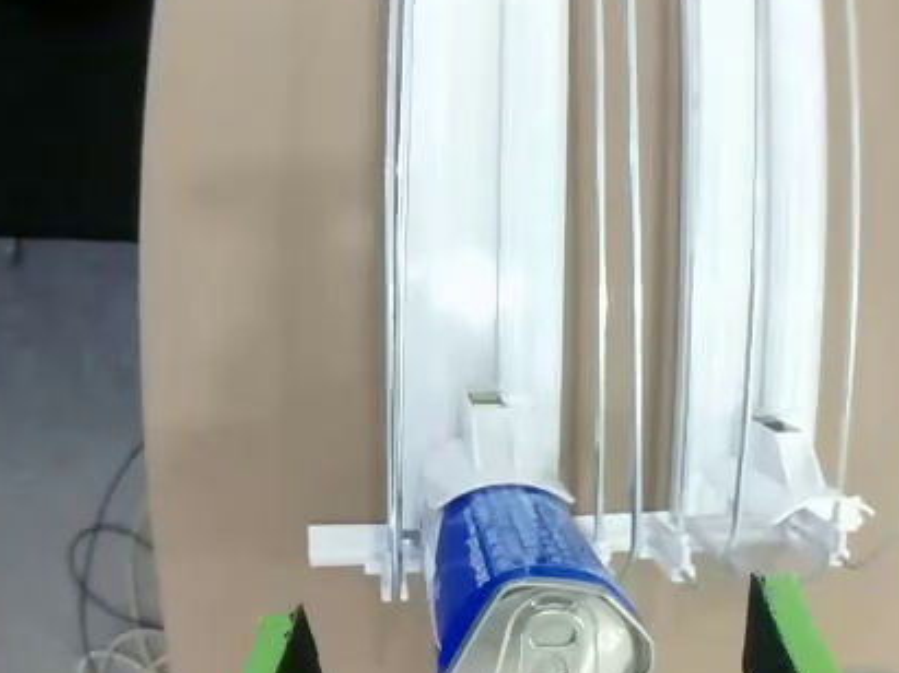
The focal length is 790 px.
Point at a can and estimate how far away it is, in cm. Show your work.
Location: (543, 639)
Edges: (435, 631), (636, 611)
Size in pixels = sqrt((636 - 435)**2 + (631 - 611)**2) = 202 px
True size ~ 4.9 cm
Depth = focal length * true size / size in pixels = 790 * 4.9 / 202 = 19.2 cm
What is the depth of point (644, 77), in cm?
29.9
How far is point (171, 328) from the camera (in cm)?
28.7
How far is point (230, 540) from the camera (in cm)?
30.5
